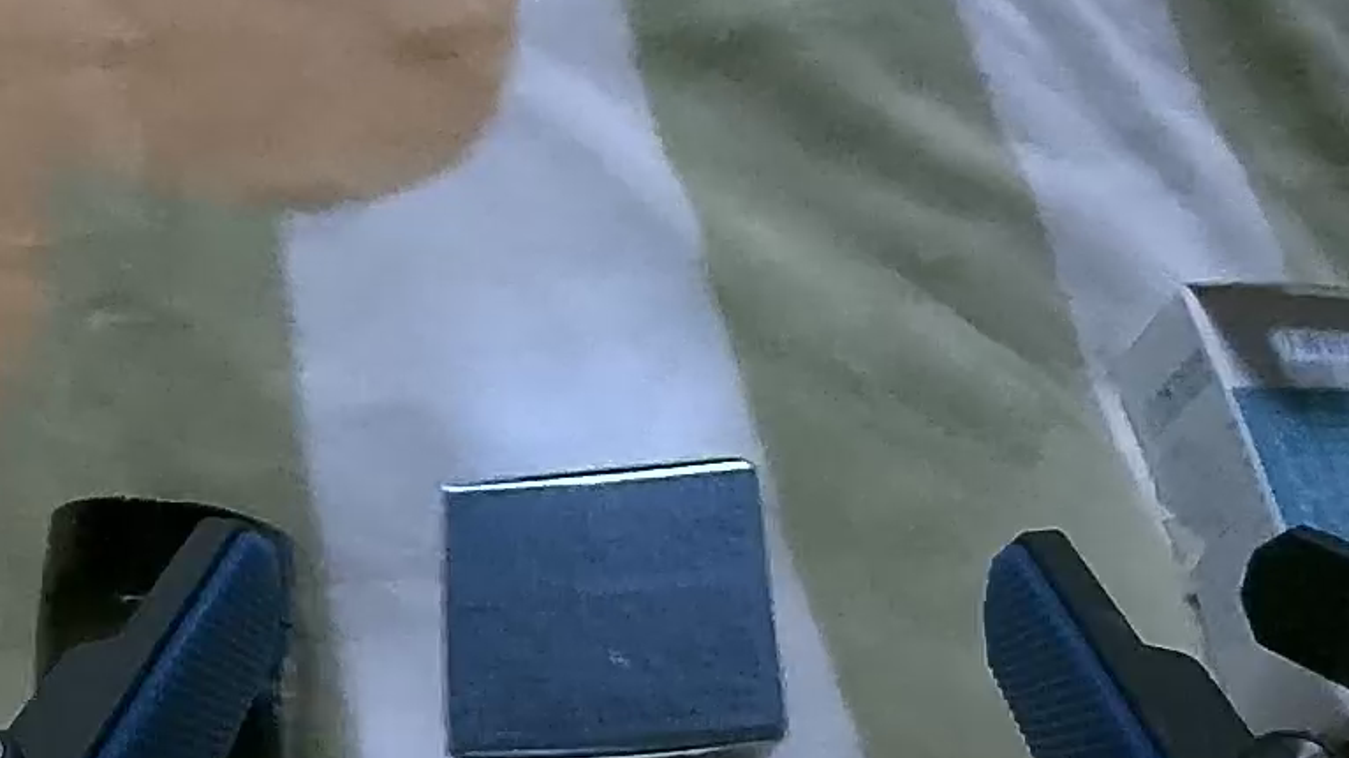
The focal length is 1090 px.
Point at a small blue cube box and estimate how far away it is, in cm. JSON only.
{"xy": [613, 616], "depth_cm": 12.3}
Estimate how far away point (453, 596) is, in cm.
12.5
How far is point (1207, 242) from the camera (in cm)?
21.9
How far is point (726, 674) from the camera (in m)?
0.118
